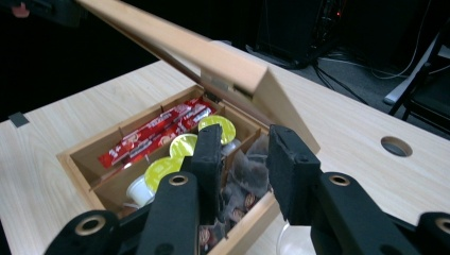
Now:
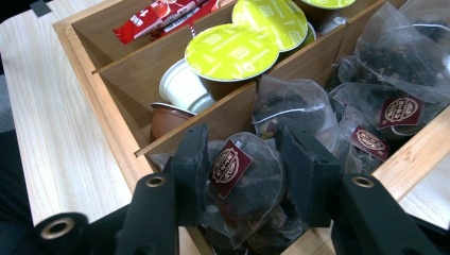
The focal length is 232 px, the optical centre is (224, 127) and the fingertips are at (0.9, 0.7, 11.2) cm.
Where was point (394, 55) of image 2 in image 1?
[246, 173]
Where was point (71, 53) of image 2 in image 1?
[73, 176]
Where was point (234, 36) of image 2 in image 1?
[169, 167]
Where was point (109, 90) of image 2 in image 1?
[100, 200]
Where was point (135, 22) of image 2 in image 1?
[112, 154]
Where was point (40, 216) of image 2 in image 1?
out of view
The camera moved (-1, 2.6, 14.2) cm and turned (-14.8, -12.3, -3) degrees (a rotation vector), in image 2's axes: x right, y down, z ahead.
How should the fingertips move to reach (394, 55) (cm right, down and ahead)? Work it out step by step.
In image 1: (246, 173)
Lens distortion: small
Corrected for the turn = (246, 173) rotated by (14.8, 12.3, 3) degrees = (297, 115)
Disparity in x = 297 - 394 = -97 px
Pixels from centre = 297 - 224 = 73 px
Depth = (focal length * move right - pixels from centre * move ahead) / disparity = (232 * (-1) - 73 * 14.2) / (-97) = (-232 - 1036.6) / (-97) = -1268.6 / (-97) = 13.1 cm
Right of the camera = (x - centre x) * depth / focal length = (394 - 224) * 13.1 / 232 = 9.6 cm
Down from the camera = (y - centre y) * depth / focal length = (55 - 127) * 13.1 / 232 = -4.1 cm
From the fingertips = (right, down, depth) - fingertips = (9.6, -4.1, 13.1) - (0.9, 0.7, 11.2) = (8.7, -4.8, 1.9) cm
Between the fingers? no
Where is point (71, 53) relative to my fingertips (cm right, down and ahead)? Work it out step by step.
In image 1: (73, 176)
Lens distortion: small
Corrected for the turn = (73, 176) rotated by (14.8, 12.3, 3) degrees = (137, 107)
Disparity in x = 137 - 71 = 66 px
Pixels from centre = 137 - 224 = -87 px
Depth = (focal length * move right - pixels from centre * move ahead) / disparity = (232 * (-1) - (-87) * 14.2) / 66 = (-232 - (-1235.4)) / 66 = 1003.4 / 66 = 15.2 cm
Right of the camera = (x - centre x) * depth / focal length = (71 - 224) * 15.2 / 232 = -10.0 cm
Down from the camera = (y - centre y) * depth / focal length = (53 - 127) * 15.2 / 232 = -4.8 cm
From the fingertips = (right, down, depth) - fingertips = (-10.0, -4.8, 15.2) - (0.9, 0.7, 11.2) = (-10.9, -5.5, 4.0) cm
Between the fingers? no
